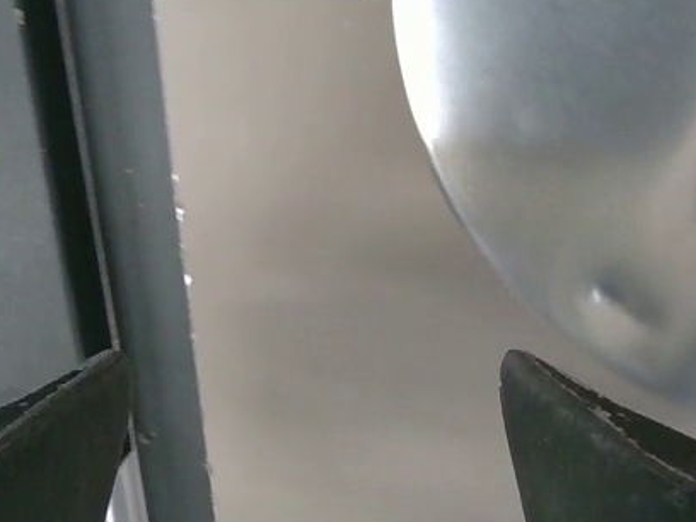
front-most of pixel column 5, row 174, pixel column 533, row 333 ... pixel column 533, row 333
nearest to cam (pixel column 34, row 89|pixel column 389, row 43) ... pixel column 389, row 43
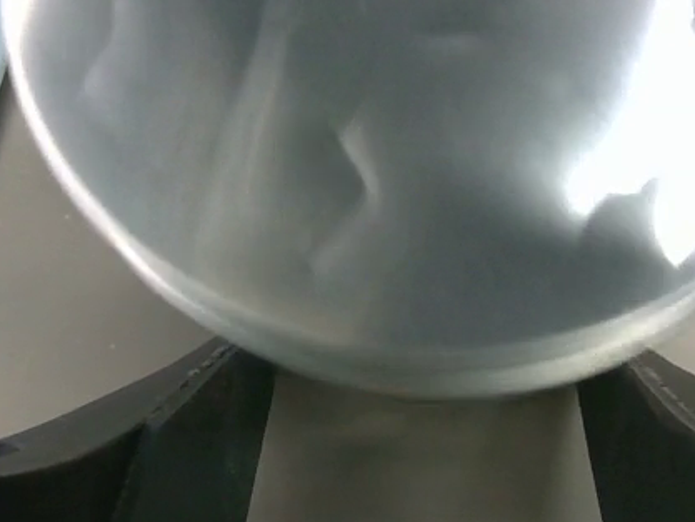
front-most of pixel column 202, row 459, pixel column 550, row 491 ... pixel column 202, row 459
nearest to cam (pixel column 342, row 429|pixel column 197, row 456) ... pixel column 197, row 456
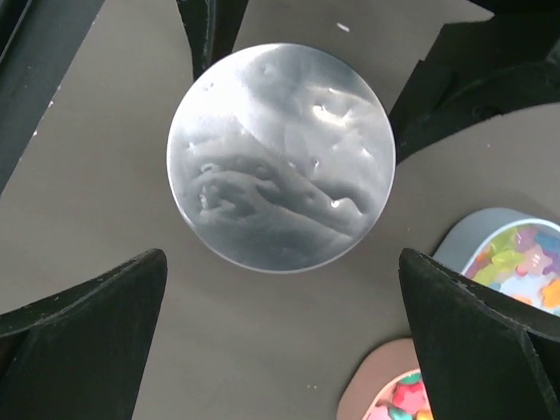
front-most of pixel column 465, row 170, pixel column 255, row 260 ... pixel column 255, row 260
